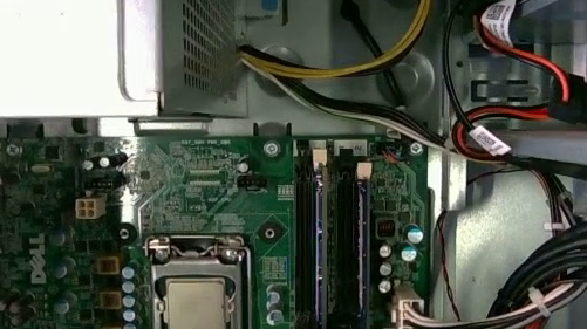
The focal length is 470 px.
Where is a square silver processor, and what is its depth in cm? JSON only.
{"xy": [195, 301], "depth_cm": 23.4}
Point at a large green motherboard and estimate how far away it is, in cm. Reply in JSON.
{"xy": [132, 260], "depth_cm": 23.8}
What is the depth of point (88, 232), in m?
0.238
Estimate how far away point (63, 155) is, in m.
0.236
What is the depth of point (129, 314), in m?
0.233
